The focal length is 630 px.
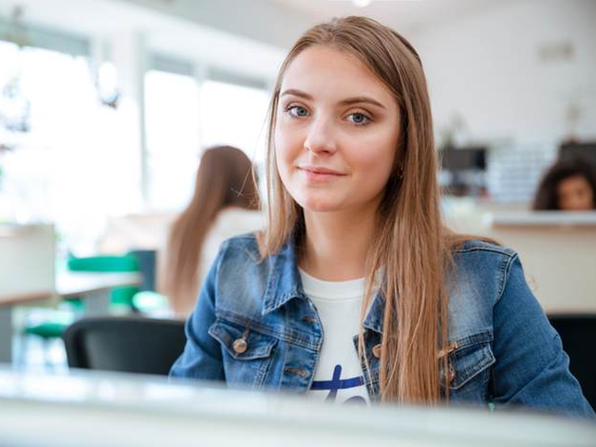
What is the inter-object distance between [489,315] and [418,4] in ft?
26.4

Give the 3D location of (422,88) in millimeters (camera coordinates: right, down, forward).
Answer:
(215, -233, 1087)

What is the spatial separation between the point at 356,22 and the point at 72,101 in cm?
569

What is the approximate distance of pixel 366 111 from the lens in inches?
41.0

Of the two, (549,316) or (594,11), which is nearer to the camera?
(549,316)

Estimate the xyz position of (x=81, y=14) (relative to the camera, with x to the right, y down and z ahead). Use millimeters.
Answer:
(-2001, -1926, 5809)

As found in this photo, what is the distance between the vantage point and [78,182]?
627 cm

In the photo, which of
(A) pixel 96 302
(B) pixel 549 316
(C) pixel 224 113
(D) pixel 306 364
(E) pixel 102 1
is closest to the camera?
(D) pixel 306 364

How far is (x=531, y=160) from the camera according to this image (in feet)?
27.1

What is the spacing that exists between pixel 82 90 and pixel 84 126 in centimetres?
36

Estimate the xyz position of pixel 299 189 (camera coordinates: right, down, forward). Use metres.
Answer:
(0.00, -0.06, 1.05)

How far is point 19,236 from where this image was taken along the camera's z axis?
2635mm

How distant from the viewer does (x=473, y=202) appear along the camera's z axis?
6.76 metres

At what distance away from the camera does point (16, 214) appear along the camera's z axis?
3.67 meters

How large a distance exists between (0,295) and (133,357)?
56.3 inches

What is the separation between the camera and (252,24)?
23.7ft

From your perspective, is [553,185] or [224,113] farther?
[224,113]

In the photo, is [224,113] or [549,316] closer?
[549,316]

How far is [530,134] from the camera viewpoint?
28.3ft

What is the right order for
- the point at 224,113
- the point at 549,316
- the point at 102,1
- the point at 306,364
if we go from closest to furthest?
the point at 306,364
the point at 549,316
the point at 102,1
the point at 224,113

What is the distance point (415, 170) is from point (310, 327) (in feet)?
1.07

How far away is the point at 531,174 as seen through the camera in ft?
26.8

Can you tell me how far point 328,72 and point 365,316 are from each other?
41cm
